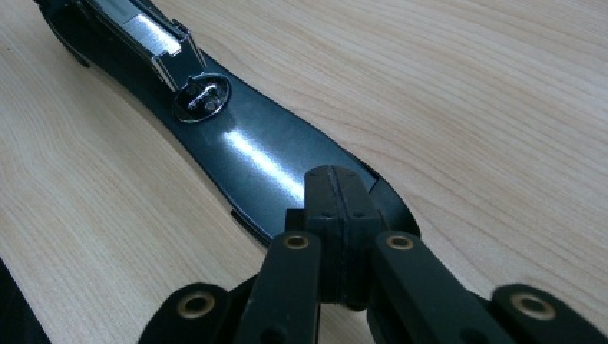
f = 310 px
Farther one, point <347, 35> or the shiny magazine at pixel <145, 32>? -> point <347, 35>
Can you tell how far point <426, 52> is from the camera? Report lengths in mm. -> 161
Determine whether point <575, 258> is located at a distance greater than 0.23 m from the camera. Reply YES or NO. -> NO
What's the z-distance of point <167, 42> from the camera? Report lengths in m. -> 0.120
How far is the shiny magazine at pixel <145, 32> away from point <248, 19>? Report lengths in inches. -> 3.0
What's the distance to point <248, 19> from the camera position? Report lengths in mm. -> 184
